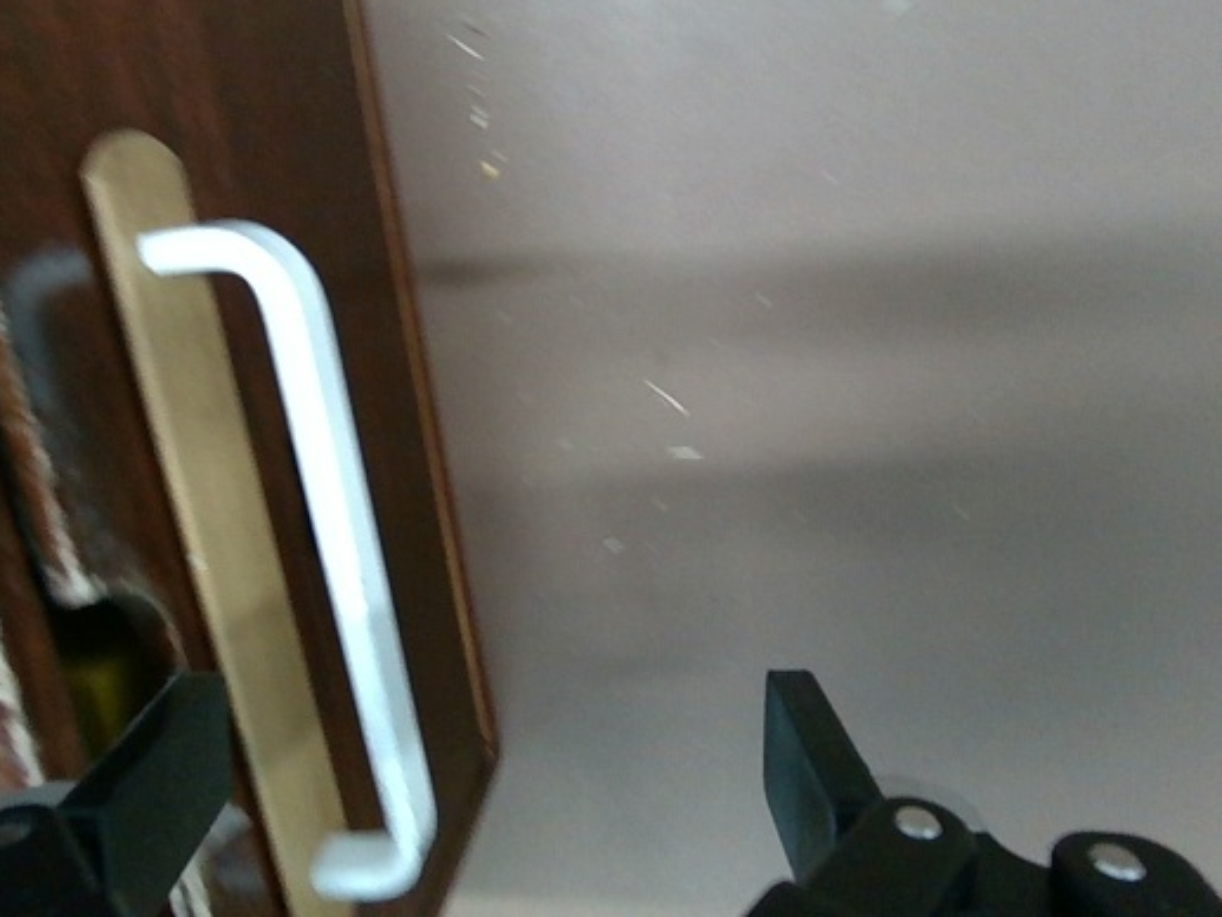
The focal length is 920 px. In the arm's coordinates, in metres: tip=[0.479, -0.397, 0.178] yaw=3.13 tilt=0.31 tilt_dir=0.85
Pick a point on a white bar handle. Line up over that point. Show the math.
White bar handle: at (334, 540)
Spot straight below the gripper: (634, 368)
Error right in the image ≈ -0.044 m
Error up in the image ≈ 0.013 m (as if seen from straight overhead; perspective puts the point's pixel below the landing spot)
Image right, in the arm's axes = (cos(yaw), sin(yaw)) = (cos(3.13), sin(3.13)) = (-1.000, 0.012)
Image up, in the arm's axes = (-sin(yaw), cos(yaw)) = (-0.012, -1.000)
Move = error right * image right + error up * image up = -0.044 * (-1.000, 0.012) + 0.013 * (-0.012, -1.000) = (0.044, -0.014) m
Goal = tip + move = (0.479, -0.397) + (0.044, -0.014) = (0.523, -0.411) m
Distance to move = sqrt(0.044^2 + (-0.014)^2) = 0.046 m
Lined up before moving (within 0.02 m)? 0.046 >= 0.02, so no
